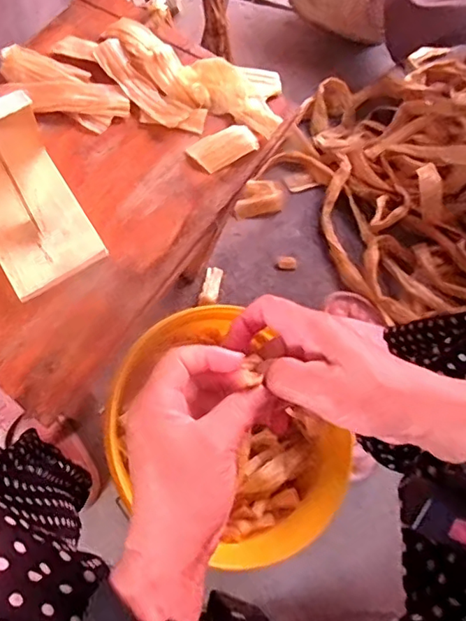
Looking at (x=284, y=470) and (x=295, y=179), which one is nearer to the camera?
(x=284, y=470)

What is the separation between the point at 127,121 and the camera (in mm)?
430

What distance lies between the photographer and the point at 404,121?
935 millimetres

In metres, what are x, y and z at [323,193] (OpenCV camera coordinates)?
(0.136, -0.204, 0.896)

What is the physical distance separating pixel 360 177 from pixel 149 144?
544mm

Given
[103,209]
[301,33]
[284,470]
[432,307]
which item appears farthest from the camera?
[301,33]

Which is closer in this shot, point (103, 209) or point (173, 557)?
point (173, 557)

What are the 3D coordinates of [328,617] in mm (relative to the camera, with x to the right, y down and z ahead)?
(100, 364, 762)

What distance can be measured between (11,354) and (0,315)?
1.22 inches

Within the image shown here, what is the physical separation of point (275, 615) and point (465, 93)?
0.842 m

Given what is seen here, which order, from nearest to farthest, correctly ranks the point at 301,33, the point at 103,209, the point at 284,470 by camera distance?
the point at 103,209 → the point at 284,470 → the point at 301,33

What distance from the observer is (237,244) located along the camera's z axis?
0.862 m

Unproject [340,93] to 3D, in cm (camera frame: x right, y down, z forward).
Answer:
(17.5, -38.3, 91.6)

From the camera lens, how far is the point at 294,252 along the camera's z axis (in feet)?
2.884

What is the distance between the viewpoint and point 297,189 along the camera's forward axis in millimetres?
905

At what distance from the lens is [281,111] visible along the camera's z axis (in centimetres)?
46.3

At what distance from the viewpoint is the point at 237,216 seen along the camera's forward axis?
0.865m

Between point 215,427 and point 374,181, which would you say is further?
point 374,181

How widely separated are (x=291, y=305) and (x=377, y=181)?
1.977ft

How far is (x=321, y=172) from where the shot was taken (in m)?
0.899

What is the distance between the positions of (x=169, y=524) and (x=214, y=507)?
26 millimetres

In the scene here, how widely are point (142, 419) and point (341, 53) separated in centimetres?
88.4

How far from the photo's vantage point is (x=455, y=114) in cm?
87.6
